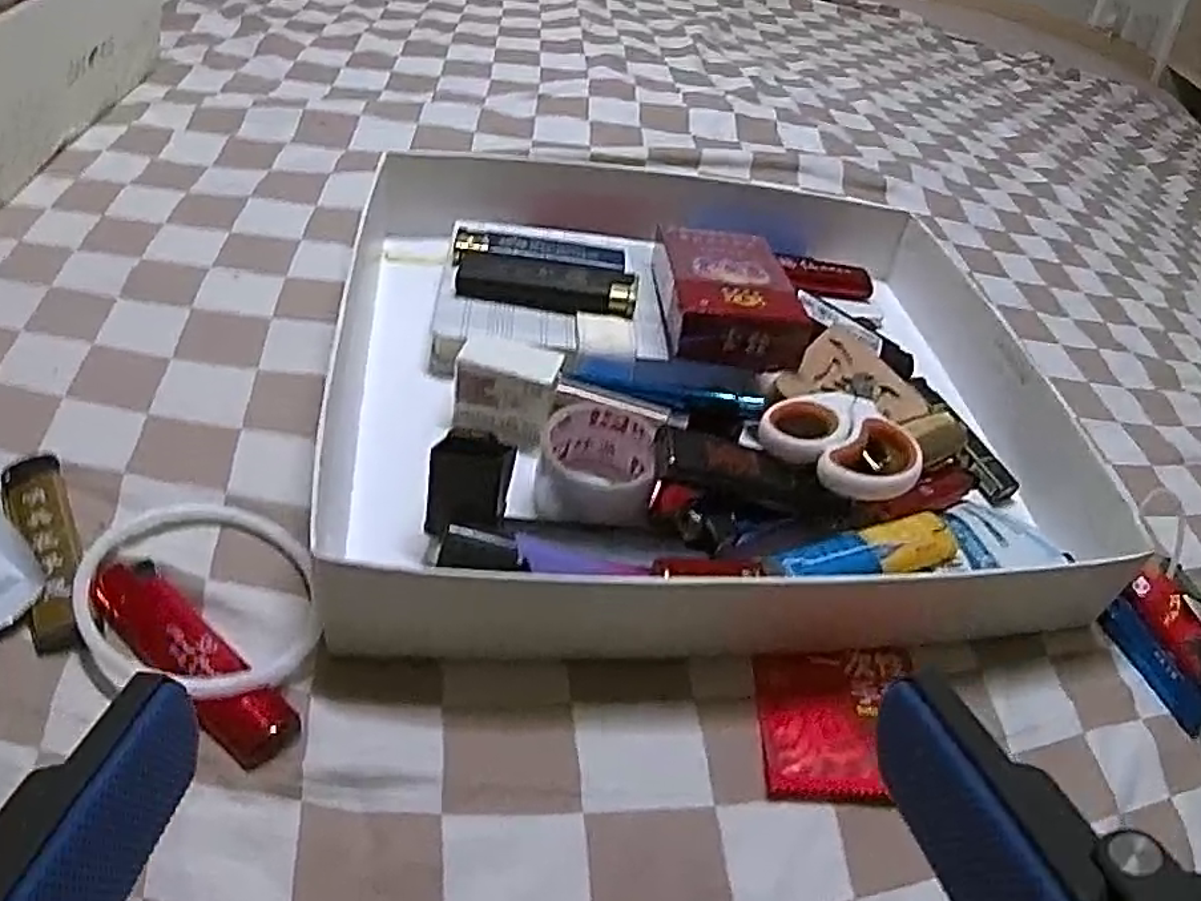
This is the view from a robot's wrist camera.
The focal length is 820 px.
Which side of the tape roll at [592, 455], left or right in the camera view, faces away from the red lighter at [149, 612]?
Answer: Right.
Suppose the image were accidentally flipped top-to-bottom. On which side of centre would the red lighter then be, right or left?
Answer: Left.
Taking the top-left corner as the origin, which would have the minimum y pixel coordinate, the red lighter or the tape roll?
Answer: The tape roll.
